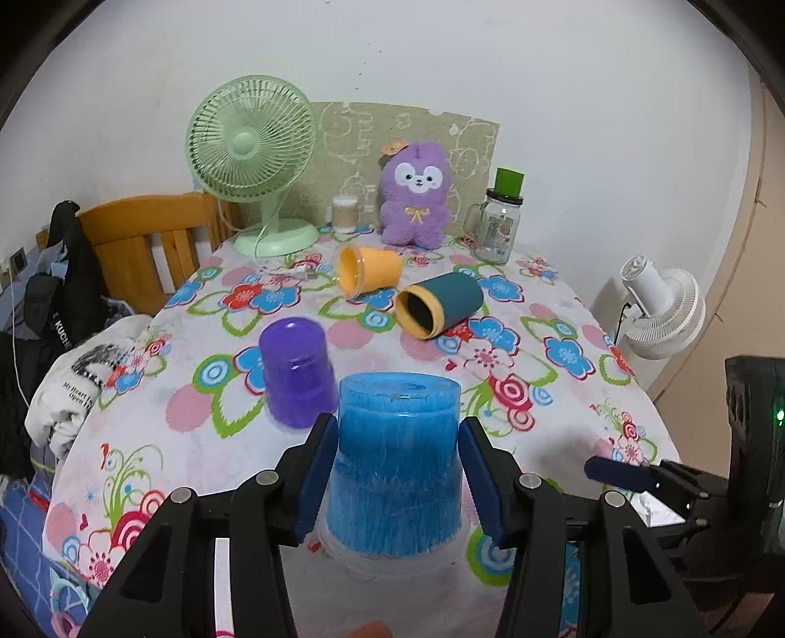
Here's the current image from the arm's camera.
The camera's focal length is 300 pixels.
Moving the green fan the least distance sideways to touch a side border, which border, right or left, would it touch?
left

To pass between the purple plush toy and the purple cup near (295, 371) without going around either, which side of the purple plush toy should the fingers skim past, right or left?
left

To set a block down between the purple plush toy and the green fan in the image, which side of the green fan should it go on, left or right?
right

